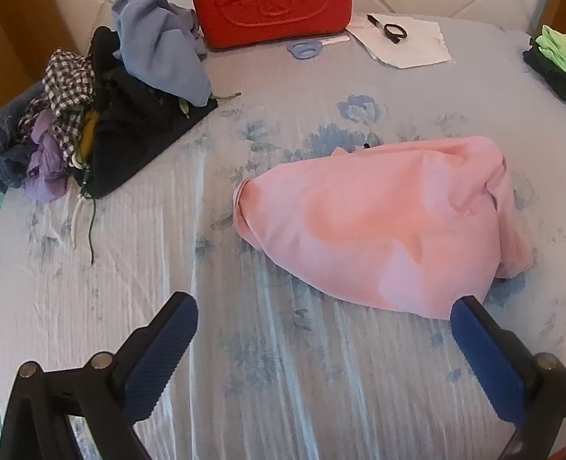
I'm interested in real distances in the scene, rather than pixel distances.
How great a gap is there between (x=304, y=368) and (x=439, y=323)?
0.15m

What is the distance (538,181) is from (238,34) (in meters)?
0.58

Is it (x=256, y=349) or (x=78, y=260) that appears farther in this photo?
(x=78, y=260)

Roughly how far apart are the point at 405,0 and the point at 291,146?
0.67 meters

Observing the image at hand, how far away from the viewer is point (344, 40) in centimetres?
50.4

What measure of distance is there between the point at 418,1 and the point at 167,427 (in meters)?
1.07

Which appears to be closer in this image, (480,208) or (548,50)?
(480,208)

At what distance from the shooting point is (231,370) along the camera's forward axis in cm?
28.6

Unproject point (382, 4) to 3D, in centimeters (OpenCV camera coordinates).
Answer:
(26.2, -63.6, 65.1)

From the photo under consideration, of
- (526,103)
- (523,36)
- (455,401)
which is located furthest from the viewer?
(523,36)

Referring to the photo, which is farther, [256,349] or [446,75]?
[446,75]

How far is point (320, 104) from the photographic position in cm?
42.8

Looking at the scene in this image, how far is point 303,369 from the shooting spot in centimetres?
27.9

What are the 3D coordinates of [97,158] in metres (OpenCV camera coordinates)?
(-0.271, -0.096, 0.373)

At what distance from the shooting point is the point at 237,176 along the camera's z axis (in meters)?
0.39

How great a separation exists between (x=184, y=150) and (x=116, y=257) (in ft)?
0.59

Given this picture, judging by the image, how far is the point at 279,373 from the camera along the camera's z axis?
0.28 metres

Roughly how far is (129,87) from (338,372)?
0.44 meters

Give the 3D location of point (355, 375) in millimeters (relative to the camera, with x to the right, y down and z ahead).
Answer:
(67, 145, 269)

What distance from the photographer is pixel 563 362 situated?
0.22m

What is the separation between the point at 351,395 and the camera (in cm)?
26.0

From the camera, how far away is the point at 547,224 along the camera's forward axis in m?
0.30

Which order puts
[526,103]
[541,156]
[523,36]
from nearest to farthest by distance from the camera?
[541,156] < [526,103] < [523,36]
